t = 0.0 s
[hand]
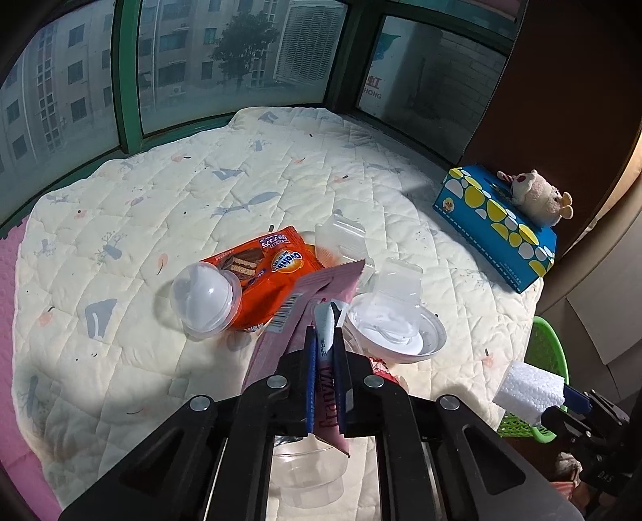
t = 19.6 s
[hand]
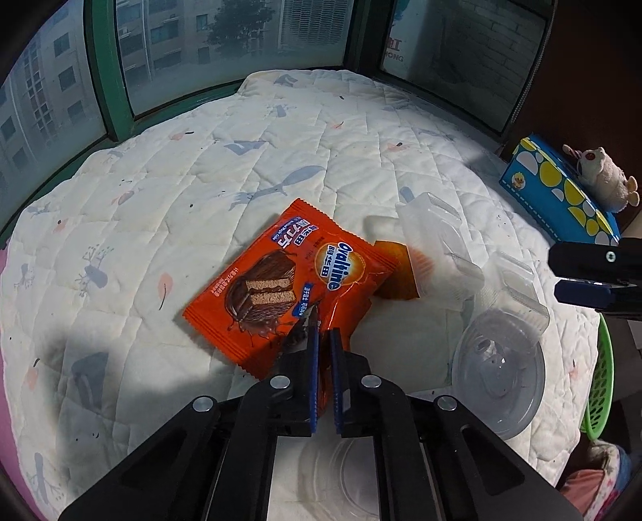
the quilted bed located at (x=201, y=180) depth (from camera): 216 mm
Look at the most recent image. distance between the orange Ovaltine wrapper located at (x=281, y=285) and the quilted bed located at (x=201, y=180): 157 mm
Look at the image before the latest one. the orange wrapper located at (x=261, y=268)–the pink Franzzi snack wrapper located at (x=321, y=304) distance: 117 mm
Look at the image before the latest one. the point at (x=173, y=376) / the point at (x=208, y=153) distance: 381 mm
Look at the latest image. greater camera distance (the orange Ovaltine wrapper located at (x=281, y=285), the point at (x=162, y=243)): the point at (x=162, y=243)
